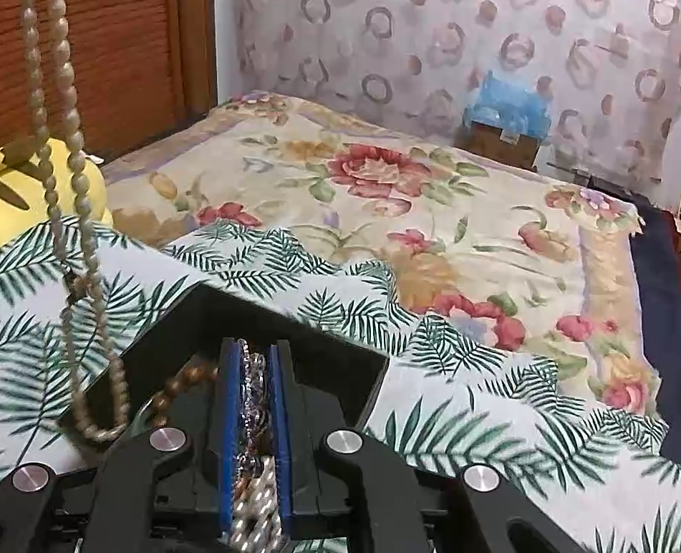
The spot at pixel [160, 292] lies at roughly 332 mm from the camera.
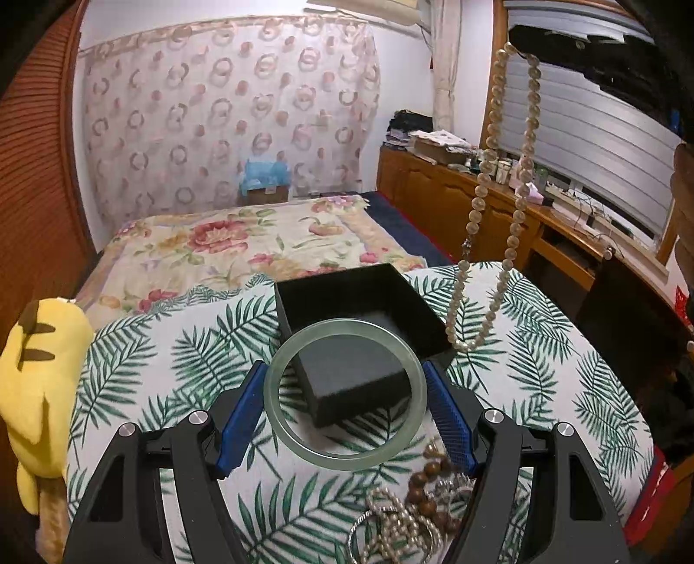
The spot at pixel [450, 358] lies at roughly 211 mm from the camera.
